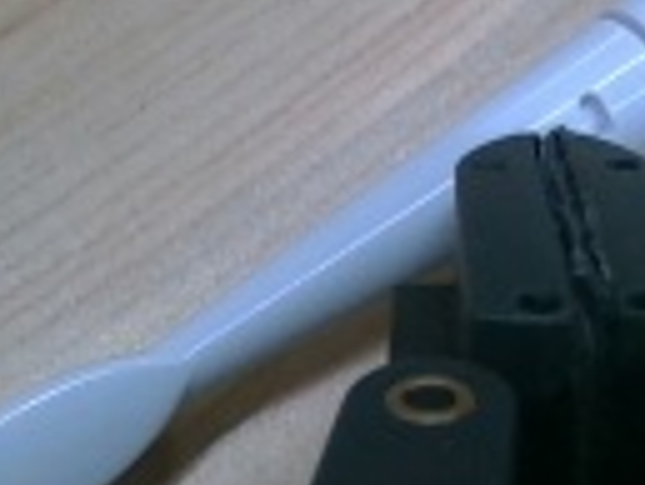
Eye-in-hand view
* **estimated depth of the spot at (467, 42):** 13 centimeters
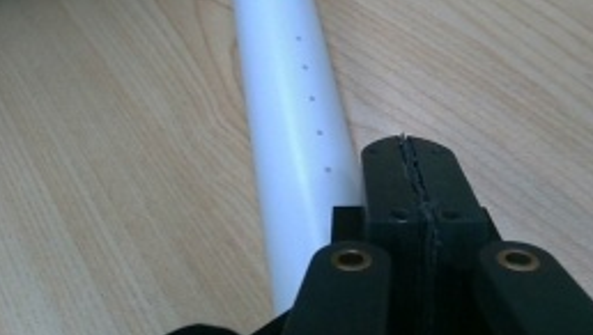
* **estimated depth of the spot at (132, 72):** 17 centimeters
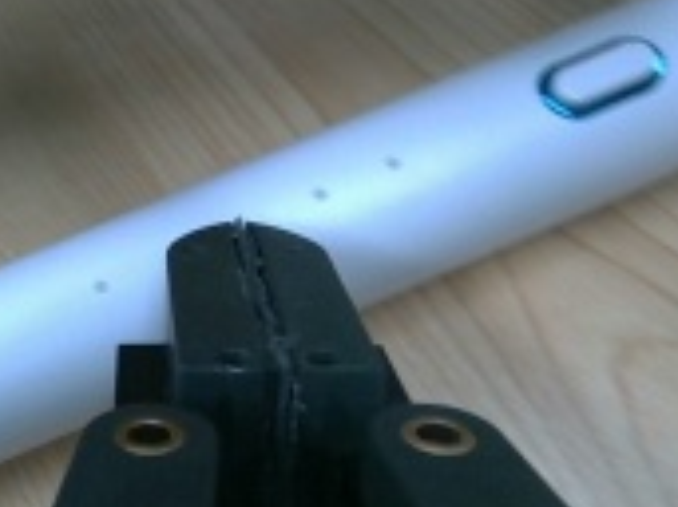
* **estimated depth of the spot at (450, 243):** 13 centimeters
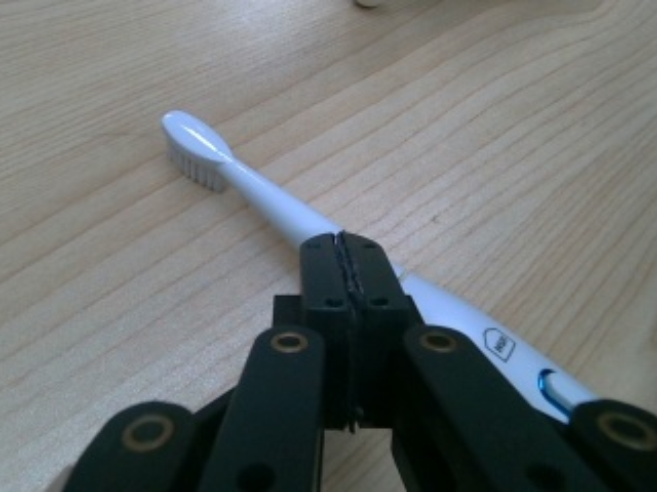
* **estimated depth of the spot at (113, 304):** 11 centimeters
